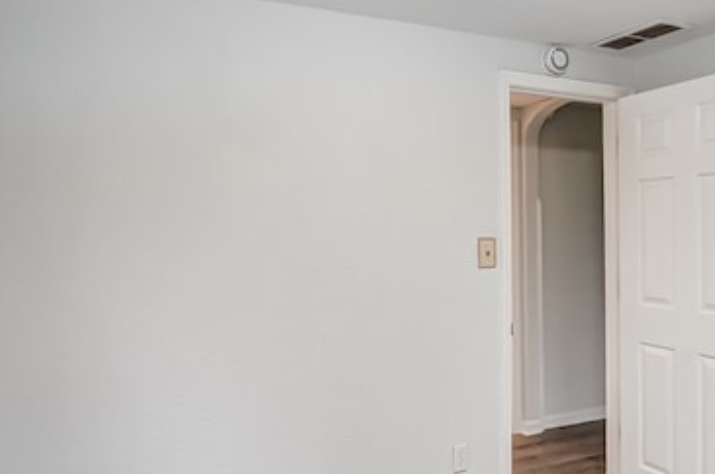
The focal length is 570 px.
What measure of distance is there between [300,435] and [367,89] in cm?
144

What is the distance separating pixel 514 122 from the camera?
3.97 meters

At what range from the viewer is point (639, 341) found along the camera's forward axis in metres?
2.83

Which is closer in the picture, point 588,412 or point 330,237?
point 330,237

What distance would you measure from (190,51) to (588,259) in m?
3.20

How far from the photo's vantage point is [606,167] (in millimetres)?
3025

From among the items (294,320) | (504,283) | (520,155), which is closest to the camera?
(294,320)

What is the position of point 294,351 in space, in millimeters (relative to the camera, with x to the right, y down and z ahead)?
(-246, 452, 2222)

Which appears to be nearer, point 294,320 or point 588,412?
point 294,320

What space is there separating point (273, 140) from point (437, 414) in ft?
4.53

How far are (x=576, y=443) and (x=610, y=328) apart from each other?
1.09 metres

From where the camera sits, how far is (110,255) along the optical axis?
1.95 meters

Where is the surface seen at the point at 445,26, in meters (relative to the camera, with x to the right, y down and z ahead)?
(0.39, -0.93, 2.51)

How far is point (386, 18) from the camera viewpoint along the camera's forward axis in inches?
94.9

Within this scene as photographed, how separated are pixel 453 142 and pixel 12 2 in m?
1.74

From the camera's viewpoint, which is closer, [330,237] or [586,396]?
[330,237]

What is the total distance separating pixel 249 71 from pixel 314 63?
27 cm

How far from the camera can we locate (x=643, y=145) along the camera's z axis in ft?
9.16

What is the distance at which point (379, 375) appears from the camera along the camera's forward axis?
238cm

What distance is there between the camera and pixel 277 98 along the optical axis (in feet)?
7.25

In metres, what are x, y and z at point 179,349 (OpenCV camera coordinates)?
(-0.64, 0.41, 2.04)

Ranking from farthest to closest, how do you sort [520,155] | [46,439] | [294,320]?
[520,155], [294,320], [46,439]

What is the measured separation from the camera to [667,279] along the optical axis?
106 inches
